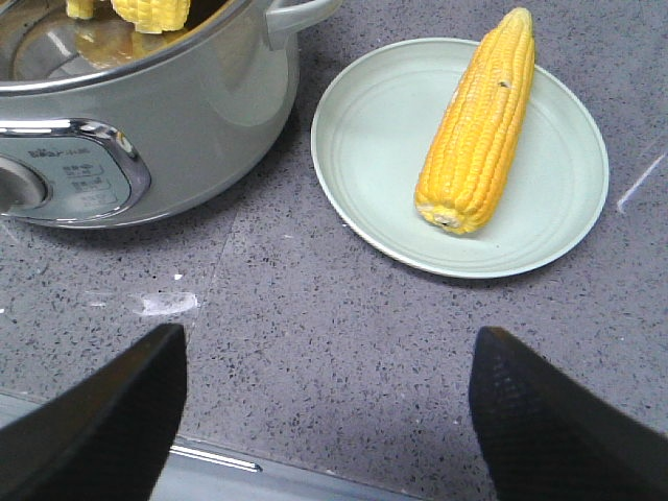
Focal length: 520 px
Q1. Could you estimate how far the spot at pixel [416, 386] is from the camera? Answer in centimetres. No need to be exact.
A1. Approx. 30 cm

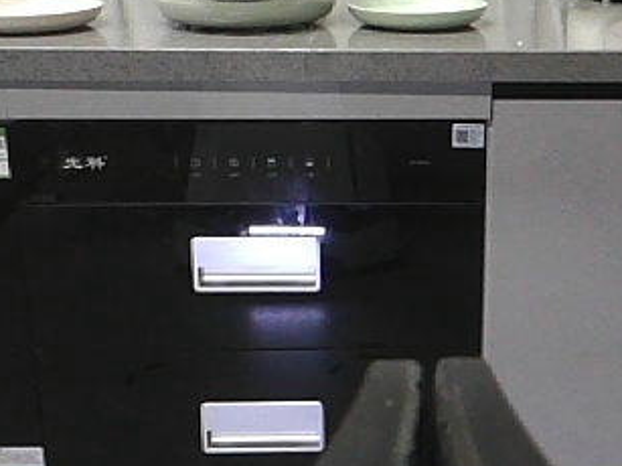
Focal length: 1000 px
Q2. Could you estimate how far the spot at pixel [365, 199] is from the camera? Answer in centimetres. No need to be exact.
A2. Approx. 126 cm

